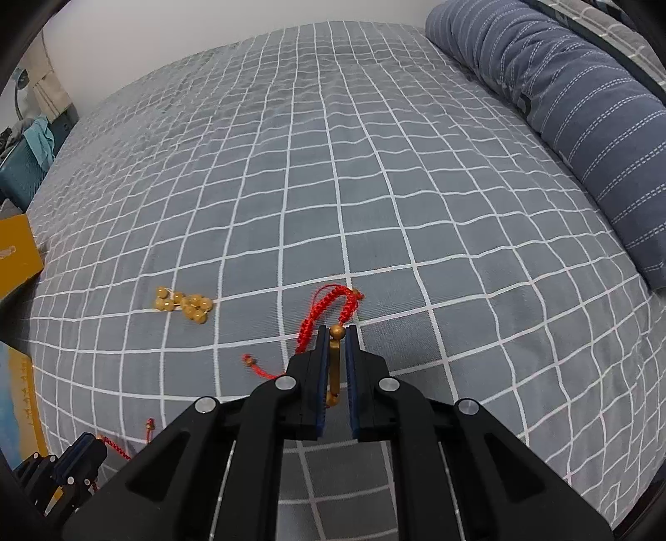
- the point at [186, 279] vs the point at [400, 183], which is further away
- the point at [400, 183]
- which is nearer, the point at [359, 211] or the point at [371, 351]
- the point at [371, 351]
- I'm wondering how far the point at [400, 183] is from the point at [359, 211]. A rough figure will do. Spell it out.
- two inches
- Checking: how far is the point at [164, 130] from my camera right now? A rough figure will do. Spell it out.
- fourteen inches
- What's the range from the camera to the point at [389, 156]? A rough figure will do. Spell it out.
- ten inches
